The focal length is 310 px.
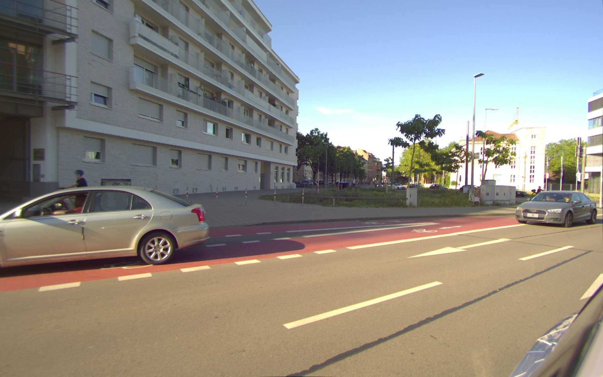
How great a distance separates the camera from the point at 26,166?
16.5 m

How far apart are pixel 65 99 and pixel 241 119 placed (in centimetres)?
1892

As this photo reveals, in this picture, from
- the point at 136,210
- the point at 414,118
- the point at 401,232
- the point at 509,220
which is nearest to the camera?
the point at 136,210

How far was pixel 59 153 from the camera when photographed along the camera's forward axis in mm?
16427

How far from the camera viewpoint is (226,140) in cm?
3140

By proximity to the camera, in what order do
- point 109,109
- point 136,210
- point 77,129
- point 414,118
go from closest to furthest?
point 136,210
point 77,129
point 109,109
point 414,118

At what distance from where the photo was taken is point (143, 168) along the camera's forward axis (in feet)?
71.8

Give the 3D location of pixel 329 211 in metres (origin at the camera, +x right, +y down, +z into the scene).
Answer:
(1.59, 1.27, 15.19)

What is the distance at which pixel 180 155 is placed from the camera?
25740 mm

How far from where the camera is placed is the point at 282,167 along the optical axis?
4970 cm

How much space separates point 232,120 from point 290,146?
19.8 metres

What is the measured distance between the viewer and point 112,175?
1952 cm

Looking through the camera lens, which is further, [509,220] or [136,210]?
[509,220]

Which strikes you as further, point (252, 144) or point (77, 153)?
point (252, 144)

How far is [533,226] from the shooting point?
38.9ft

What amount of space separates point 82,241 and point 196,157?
22979 millimetres

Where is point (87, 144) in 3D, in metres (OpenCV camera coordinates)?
(-12.13, -2.23, 18.03)

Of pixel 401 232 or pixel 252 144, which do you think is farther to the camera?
pixel 252 144

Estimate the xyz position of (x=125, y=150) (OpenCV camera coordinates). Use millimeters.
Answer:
(-11241, -2202, 20379)

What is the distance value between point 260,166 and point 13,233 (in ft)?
130

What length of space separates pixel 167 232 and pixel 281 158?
40.6 metres

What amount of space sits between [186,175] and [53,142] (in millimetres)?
10755

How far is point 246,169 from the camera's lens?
37047 mm
